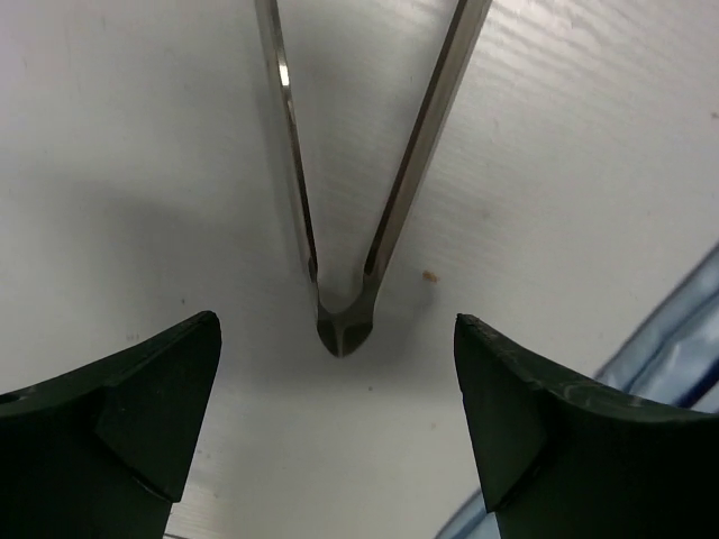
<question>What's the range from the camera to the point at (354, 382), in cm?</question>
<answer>18.7cm</answer>
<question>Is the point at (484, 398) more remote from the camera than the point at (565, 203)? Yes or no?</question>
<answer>no</answer>
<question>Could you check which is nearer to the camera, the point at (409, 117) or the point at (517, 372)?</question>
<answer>the point at (517, 372)</answer>
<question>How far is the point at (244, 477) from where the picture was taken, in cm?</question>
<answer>21.9cm</answer>
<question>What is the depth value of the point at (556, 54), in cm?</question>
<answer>12.4cm</answer>
